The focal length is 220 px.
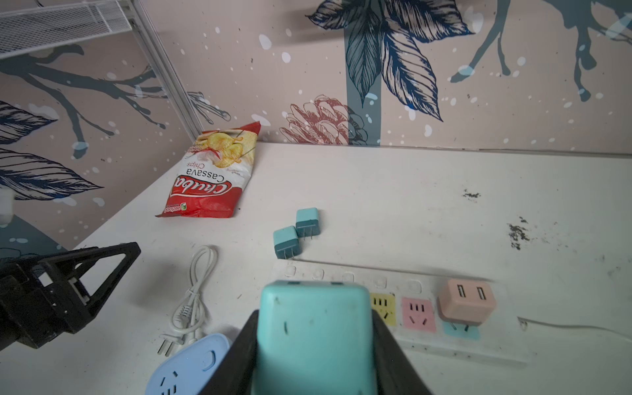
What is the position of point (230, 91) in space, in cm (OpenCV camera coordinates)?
(-25.7, -29.1, 67.3)

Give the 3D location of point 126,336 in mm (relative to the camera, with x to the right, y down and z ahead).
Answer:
(-276, 195, 323)

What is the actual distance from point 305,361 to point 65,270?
10.48 inches

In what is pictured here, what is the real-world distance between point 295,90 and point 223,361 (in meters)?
0.622

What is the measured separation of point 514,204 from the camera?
0.380 meters

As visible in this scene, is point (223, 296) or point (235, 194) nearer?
point (223, 296)

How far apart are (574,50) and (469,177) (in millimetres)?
256

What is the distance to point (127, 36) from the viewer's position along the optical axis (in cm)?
59.5

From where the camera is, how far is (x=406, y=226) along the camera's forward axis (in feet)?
1.258

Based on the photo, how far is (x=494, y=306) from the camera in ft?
0.693

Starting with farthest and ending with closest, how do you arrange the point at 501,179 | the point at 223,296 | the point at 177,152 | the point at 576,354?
1. the point at 177,152
2. the point at 501,179
3. the point at 223,296
4. the point at 576,354

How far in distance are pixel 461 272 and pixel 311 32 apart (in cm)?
53.7

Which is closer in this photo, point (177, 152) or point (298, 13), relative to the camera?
point (298, 13)

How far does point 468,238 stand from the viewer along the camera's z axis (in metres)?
0.348

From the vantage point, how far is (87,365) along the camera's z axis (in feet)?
0.997

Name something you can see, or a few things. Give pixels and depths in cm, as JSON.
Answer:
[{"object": "plug", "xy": [313, 328], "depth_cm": 7.4}, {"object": "pink adapter", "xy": [466, 300], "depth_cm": 21.7}]

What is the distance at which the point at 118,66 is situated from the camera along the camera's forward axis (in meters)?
0.583

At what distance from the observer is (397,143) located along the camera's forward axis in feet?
1.941
